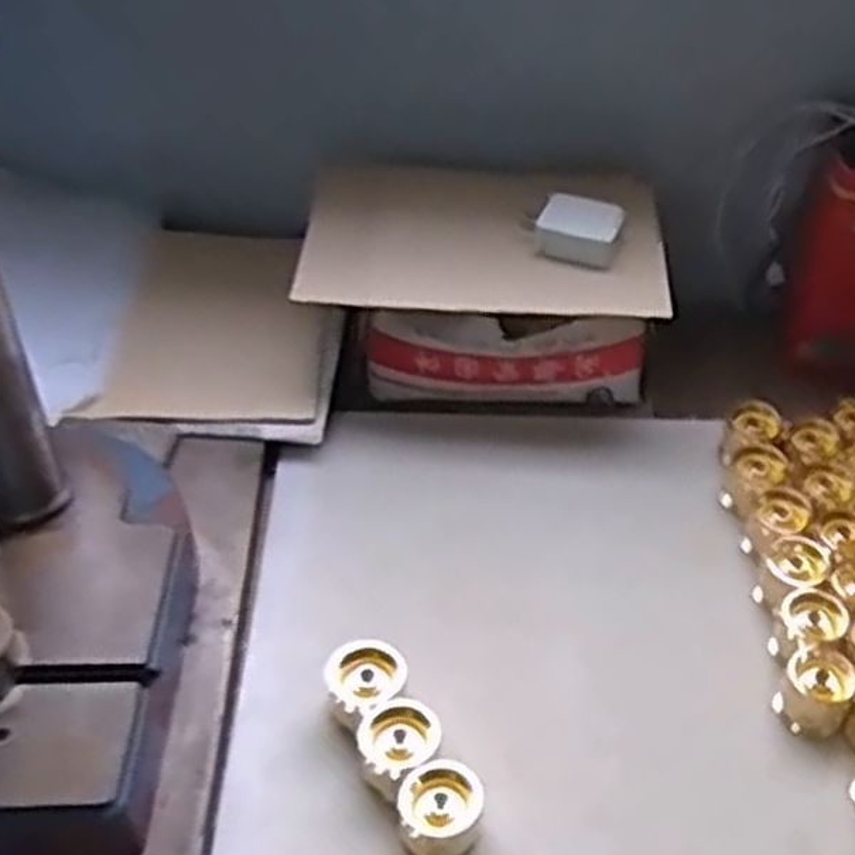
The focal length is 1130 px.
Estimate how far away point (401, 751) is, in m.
0.582
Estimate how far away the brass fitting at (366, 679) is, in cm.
61.9
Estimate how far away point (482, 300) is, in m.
0.770
